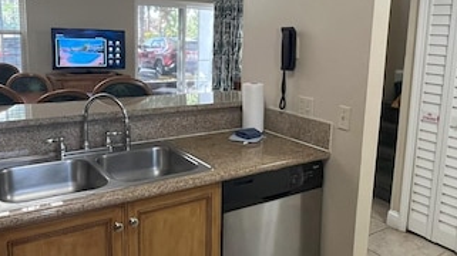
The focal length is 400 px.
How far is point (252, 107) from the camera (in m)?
2.352
